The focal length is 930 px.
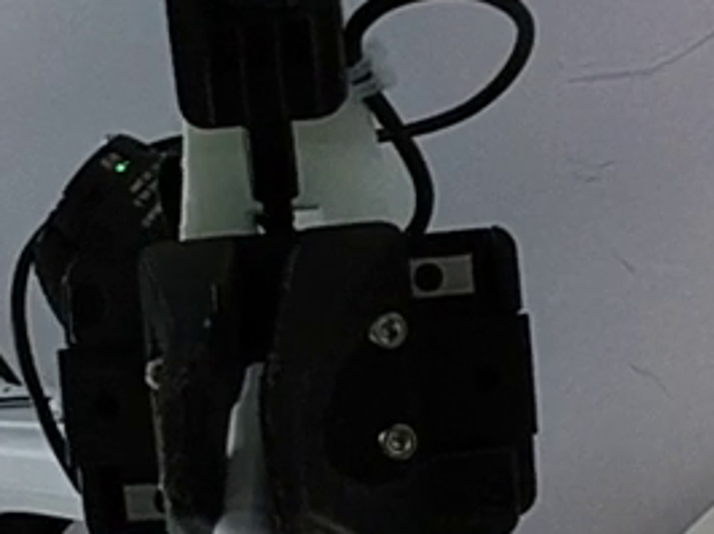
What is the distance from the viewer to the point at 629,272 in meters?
0.645

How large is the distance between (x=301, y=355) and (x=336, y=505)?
2.6 centimetres

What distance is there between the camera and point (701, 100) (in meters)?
0.619

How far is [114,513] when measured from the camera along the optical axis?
0.659 feet

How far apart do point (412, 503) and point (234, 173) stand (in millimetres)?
79

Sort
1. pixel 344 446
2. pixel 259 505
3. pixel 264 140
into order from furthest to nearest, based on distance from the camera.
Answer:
pixel 264 140 → pixel 344 446 → pixel 259 505

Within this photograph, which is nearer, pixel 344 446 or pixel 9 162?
pixel 344 446

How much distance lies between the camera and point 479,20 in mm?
613

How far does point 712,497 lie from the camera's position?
68.2cm

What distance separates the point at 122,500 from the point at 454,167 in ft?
1.527

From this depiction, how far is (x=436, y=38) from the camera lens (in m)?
0.616

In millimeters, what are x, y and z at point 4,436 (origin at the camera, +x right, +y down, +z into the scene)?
(-164, 80, 406)

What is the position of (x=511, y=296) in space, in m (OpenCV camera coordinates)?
(0.034, 0.007, 0.201)

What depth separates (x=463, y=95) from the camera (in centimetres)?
62.4

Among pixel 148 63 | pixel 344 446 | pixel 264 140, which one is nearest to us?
pixel 344 446

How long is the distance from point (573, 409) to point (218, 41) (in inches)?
21.20

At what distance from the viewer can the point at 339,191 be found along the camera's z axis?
0.208m

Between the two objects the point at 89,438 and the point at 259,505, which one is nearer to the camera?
the point at 259,505

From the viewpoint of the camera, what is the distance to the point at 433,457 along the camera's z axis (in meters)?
0.191

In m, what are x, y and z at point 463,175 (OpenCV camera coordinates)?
(0.073, -0.063, 0.635)

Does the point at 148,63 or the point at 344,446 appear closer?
the point at 344,446

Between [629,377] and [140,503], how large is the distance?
1.722ft

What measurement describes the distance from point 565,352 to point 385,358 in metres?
0.505
